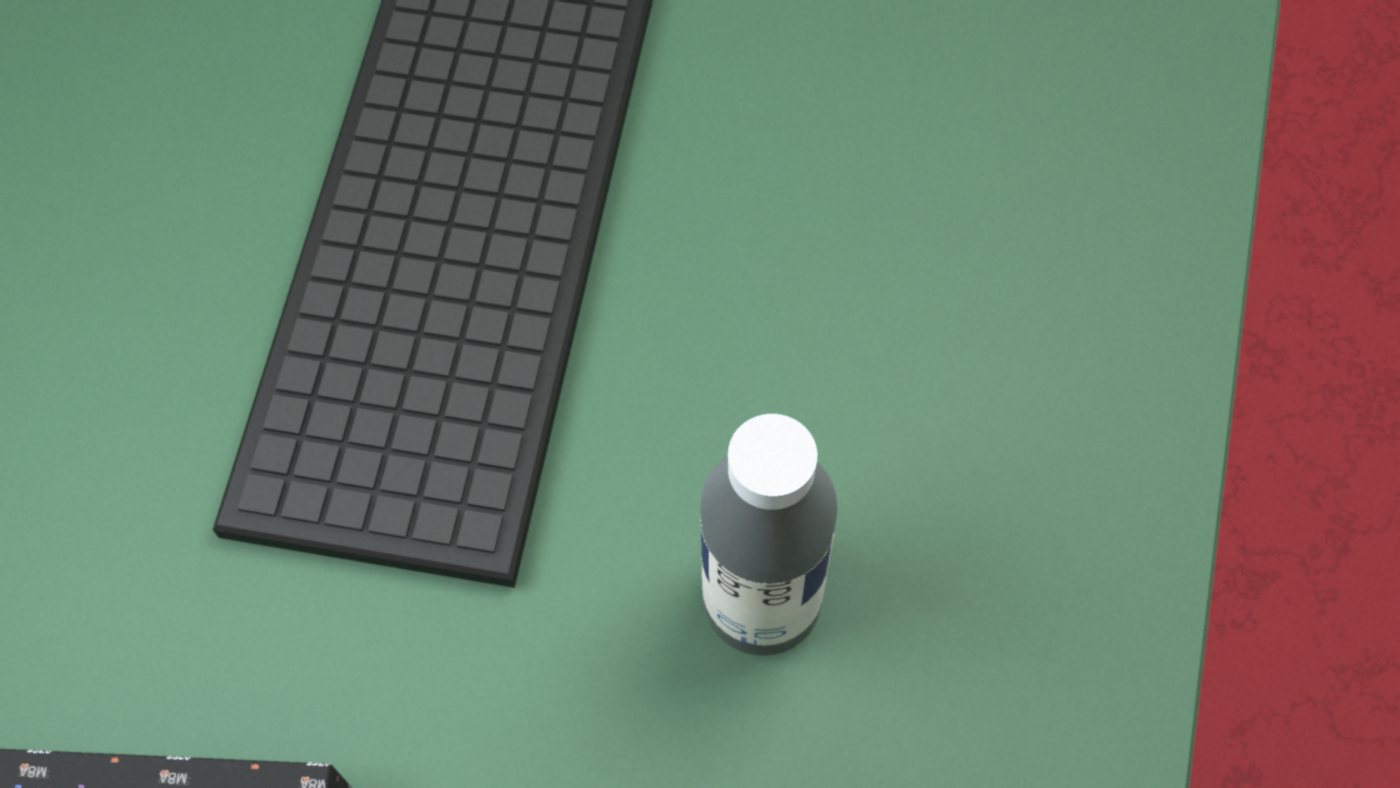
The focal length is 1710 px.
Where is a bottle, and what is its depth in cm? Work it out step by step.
Pixel: (766, 537)
Edge pixels: (701, 535), (833, 535)
Size in pixels = 833 - 701 = 132 px
Actual size ≈ 4.7 cm
Distance = focal length · actual size / size in pixels = 1710 · 4.7 / 132 = 60.9 cm
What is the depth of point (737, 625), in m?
0.68
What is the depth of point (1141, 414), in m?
0.75
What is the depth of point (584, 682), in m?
0.70
